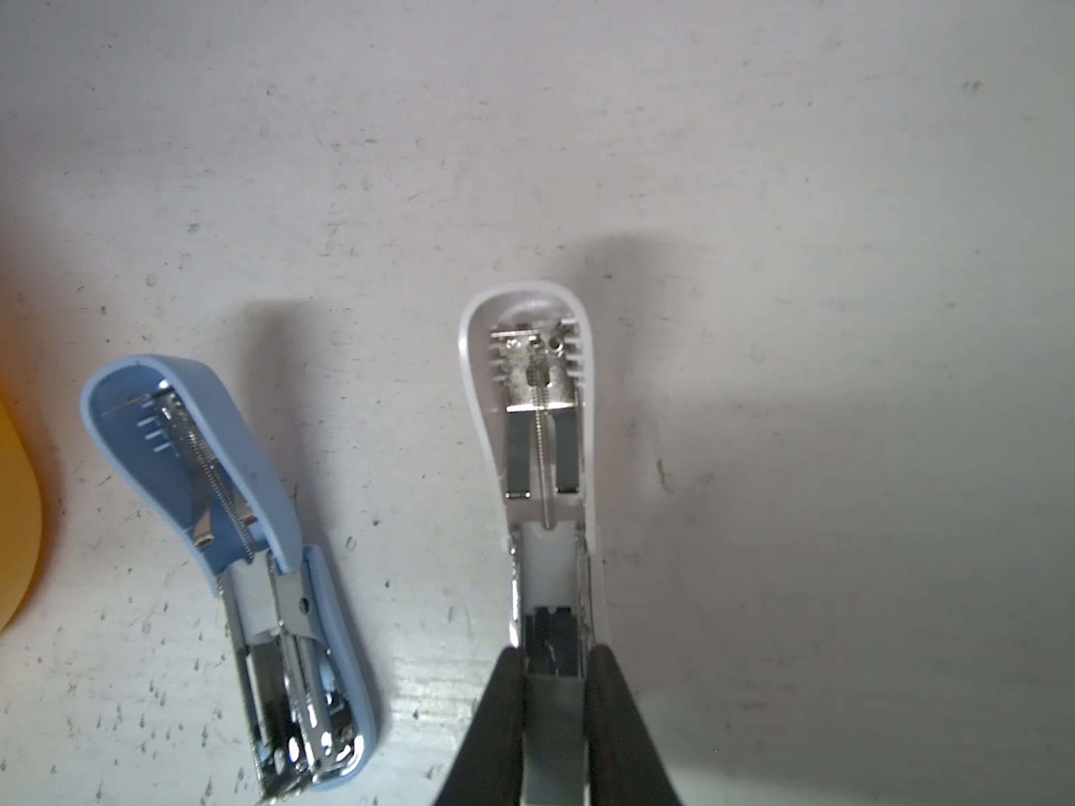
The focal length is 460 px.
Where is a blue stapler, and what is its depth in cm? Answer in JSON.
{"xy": [166, 424], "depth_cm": 12.0}
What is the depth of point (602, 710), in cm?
7.5
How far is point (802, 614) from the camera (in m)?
0.113
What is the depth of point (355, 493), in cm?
13.4
